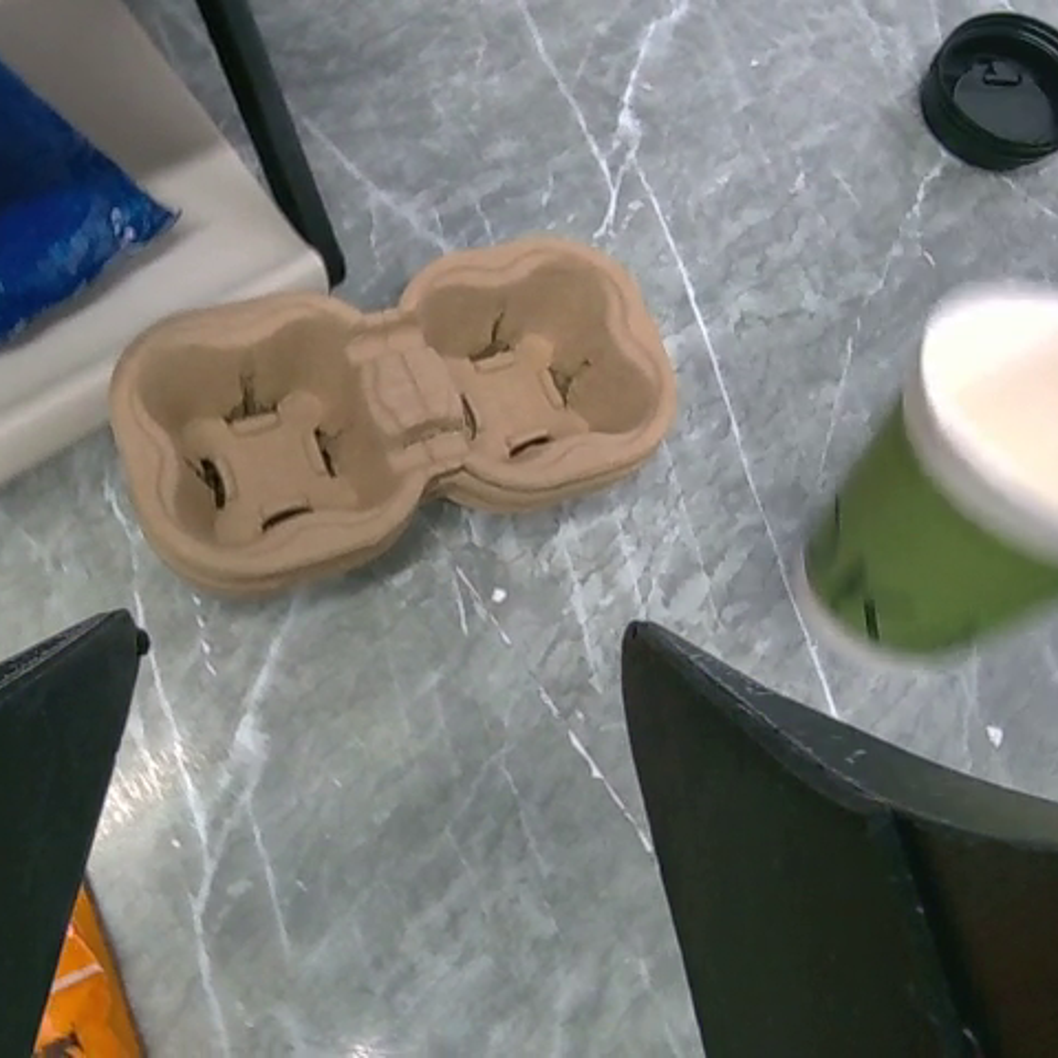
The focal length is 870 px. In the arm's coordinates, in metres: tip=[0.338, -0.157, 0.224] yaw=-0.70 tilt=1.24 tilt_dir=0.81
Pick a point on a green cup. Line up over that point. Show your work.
Green cup: at (973, 516)
Where the gripper would land: (310, 759)
Offset right in the image ≈ 0.165 m
Offset up in the image ≈ 0.050 m
Image right, in the arm's axes = (cos(yaw), sin(yaw)) = (cos(-0.70), sin(-0.70)) = (0.765, -0.644)
Image up, in the arm's axes = (-sin(yaw), cos(yaw)) = (0.644, 0.765)
Move = offset right × image right + offset up × image up = 0.165 × (0.765, -0.644) + 0.050 × (0.644, 0.765) = (0.158, -0.068) m
New position = tip + move = (0.338, -0.157) + (0.158, -0.068) = (0.496, -0.225) m
Length of the move = √(0.158² + (-0.068)²) = 0.172 m
Lined up already (within 0.02 m)? 0.172 ≥ 0.02, so no
